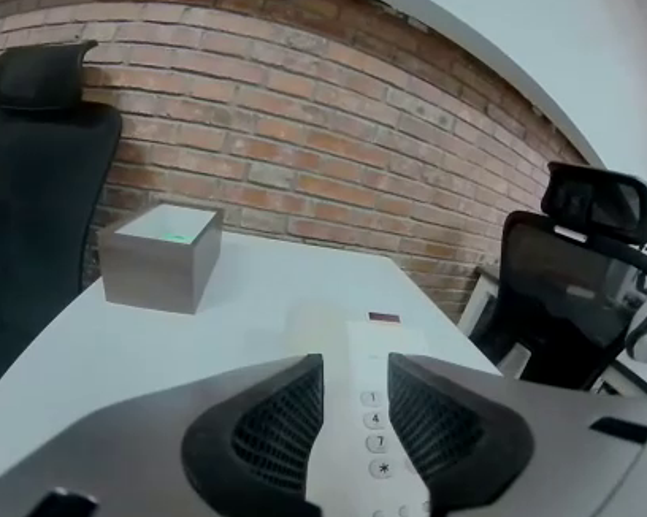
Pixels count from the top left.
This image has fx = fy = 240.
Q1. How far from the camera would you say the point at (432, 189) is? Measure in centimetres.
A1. 68.4 cm.

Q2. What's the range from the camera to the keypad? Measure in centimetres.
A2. 17.3 cm.

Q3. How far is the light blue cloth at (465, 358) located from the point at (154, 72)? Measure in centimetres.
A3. Not in this picture.

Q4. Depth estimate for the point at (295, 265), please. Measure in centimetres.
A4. 51.6 cm.

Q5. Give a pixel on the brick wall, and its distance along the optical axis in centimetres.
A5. (287, 130), 54.7 cm

